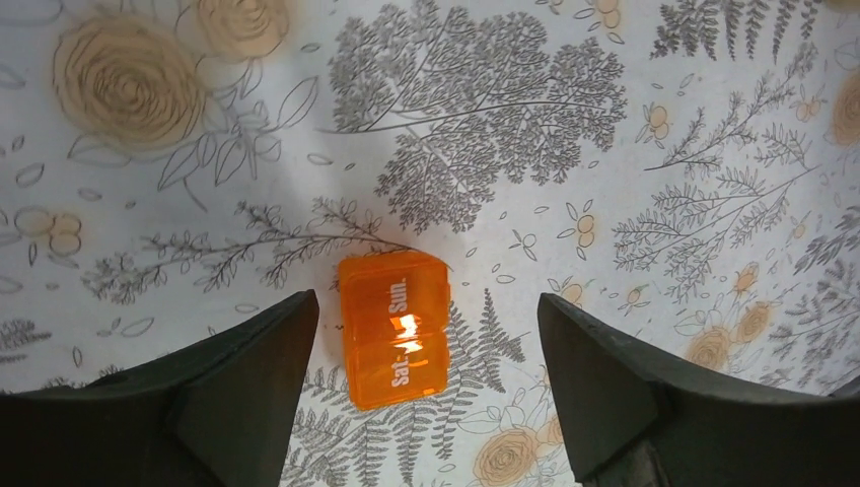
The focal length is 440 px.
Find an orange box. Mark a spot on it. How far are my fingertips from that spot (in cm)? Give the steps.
Where the fingertips would meet: at (425, 303), depth ≈ 14.9 cm
Orange box: at (396, 289), depth ≈ 16.0 cm
Forward = object depth − fingertip depth = 16.0 − 14.9 = 1.1 cm
Right of the fingertips ≈ -1.1 cm
Down from the fingertips ≈ -0.4 cm
Distance = √(forward² + right² + down²) = √(1.1² + (-1.1)² + (-0.4)²) = 1.6 cm
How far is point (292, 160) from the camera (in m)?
0.15
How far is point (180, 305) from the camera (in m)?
0.16
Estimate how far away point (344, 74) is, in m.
0.15
